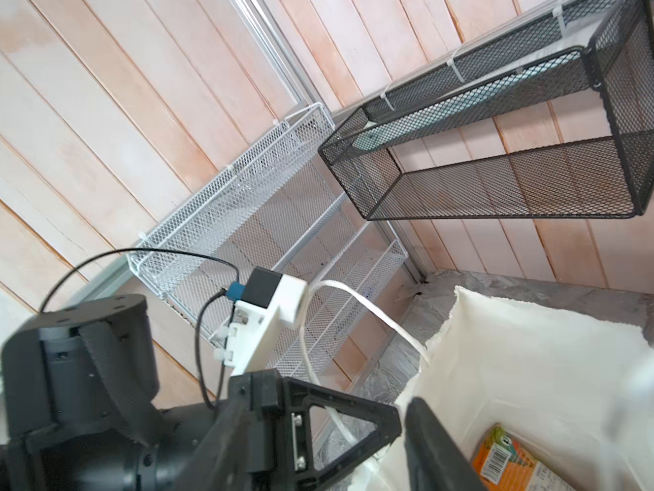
The approach depth from the fingertips to the orange snack at column 519, row 480 is about 13 centimetres.
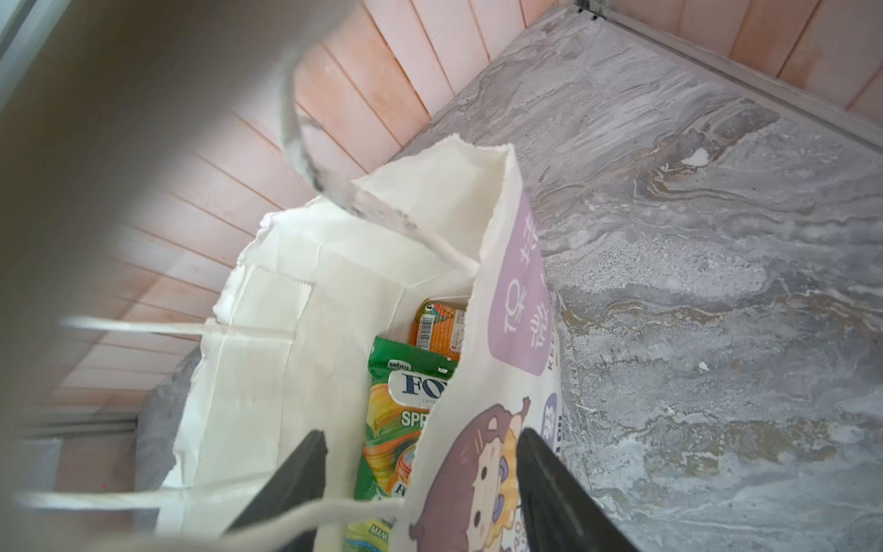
The approach depth from the fingertips to the orange-backed pouch at column 439, row 325 is about 19 centimetres.
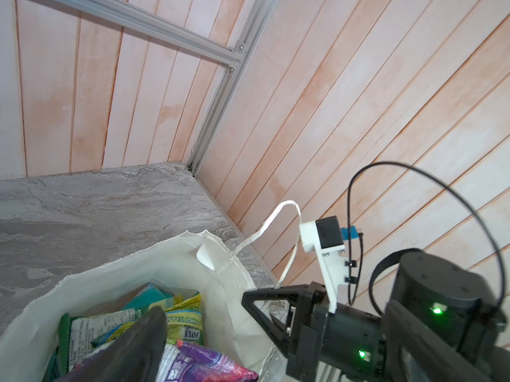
The approach depth from the fingertips to the yellow-green pouch at column 187, row 322 is about 13 centimetres.
